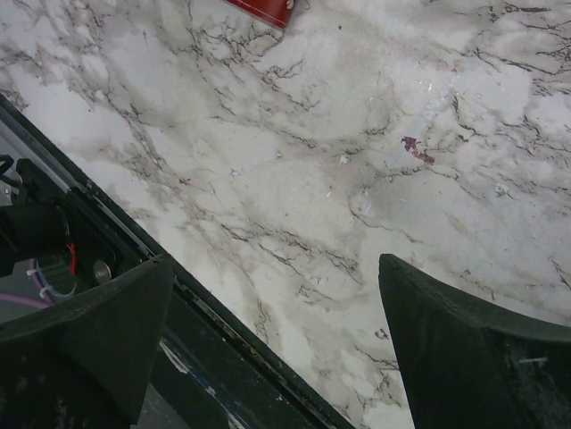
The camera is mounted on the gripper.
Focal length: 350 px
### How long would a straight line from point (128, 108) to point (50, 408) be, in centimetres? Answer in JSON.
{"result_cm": 32.4}

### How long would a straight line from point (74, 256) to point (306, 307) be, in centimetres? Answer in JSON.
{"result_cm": 29.5}

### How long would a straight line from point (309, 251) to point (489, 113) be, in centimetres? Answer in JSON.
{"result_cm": 15.4}

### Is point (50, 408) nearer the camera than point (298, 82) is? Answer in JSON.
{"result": true}

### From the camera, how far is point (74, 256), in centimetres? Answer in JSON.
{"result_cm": 40.9}

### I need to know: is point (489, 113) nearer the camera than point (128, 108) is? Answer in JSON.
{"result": true}

